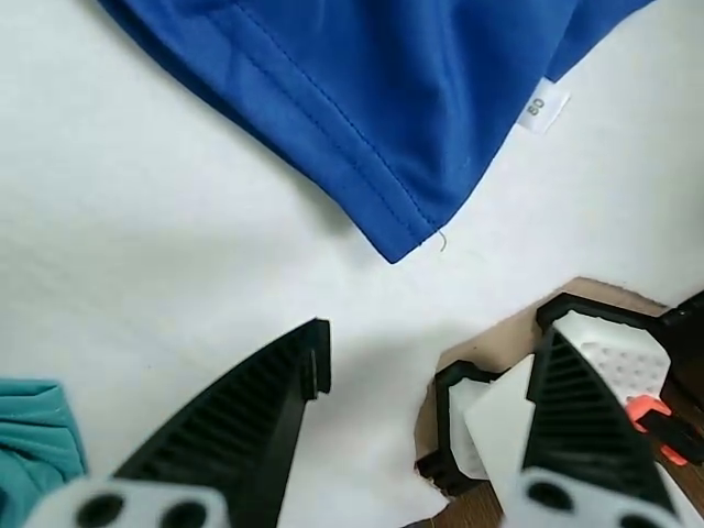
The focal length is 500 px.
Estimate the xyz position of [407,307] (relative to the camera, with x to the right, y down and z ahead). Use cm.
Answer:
(2.3, 1.7, 20.1)

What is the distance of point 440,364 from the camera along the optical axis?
0.225 metres

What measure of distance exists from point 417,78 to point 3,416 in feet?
0.629

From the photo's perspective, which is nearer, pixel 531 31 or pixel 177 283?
pixel 531 31

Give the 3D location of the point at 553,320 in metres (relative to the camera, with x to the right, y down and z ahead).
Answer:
(0.088, 0.024, 0.216)

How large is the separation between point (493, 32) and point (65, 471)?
0.227 metres

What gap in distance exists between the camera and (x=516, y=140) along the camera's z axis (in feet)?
0.552

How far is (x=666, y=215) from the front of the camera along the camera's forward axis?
0.197 meters

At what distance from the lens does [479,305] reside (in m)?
0.207

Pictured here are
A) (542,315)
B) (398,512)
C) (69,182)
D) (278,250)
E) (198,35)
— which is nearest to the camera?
(198,35)

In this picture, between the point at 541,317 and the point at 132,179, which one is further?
the point at 541,317

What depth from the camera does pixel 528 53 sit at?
132 mm

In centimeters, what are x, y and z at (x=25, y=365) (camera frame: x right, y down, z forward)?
(-12.0, 3.7, 18.3)

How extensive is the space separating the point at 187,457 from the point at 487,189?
0.438 feet

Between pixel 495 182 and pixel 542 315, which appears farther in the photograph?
pixel 542 315

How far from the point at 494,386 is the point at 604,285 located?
6.4 cm

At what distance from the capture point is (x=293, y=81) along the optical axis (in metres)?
0.135

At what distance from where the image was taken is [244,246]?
172 millimetres

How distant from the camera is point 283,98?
13.7 cm

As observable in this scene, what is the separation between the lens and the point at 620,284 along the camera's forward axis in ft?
0.700

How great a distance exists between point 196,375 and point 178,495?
5.22 inches

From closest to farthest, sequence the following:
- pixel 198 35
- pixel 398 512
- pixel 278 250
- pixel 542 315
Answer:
pixel 198 35 < pixel 278 250 < pixel 542 315 < pixel 398 512

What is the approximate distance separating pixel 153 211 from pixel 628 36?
159 mm
